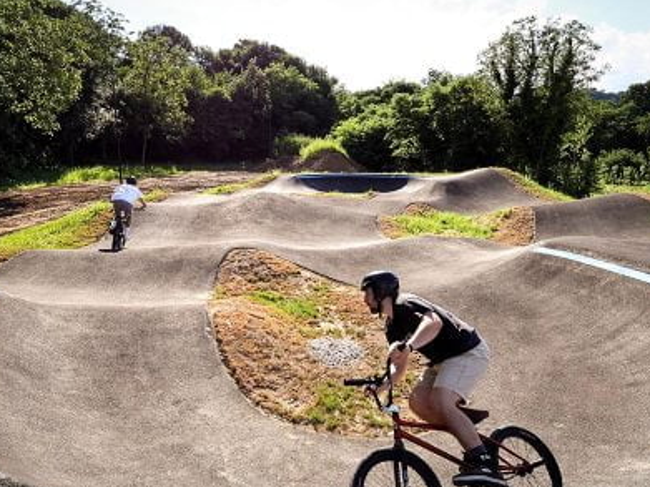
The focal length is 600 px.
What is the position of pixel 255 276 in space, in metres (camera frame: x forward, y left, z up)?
(13.53, 1.56, -0.76)

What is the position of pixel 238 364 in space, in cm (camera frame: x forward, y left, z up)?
(952, 137, -194)

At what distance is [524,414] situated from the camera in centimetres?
832

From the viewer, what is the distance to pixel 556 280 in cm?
1272

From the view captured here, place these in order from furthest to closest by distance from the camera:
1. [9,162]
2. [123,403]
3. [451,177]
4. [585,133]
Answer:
[585,133] → [9,162] → [451,177] → [123,403]

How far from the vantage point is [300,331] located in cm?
1104

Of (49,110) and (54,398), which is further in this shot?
(49,110)

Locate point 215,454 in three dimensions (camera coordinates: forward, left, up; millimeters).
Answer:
(7301, 1347, -2602)

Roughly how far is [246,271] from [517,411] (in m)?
7.23

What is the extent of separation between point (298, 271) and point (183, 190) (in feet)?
77.5

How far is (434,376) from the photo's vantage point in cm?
528

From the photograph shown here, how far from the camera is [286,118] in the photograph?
260ft

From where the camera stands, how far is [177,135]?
198 ft

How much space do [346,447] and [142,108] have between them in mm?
42984

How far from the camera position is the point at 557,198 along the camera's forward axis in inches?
1177

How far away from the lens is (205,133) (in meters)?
64.6

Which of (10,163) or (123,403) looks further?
(10,163)

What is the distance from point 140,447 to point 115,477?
3.00ft

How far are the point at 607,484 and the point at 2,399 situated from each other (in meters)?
7.25

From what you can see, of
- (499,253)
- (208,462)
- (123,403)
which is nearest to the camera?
(208,462)

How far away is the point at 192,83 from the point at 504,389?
59.0 m

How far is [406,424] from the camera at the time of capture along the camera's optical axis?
515cm
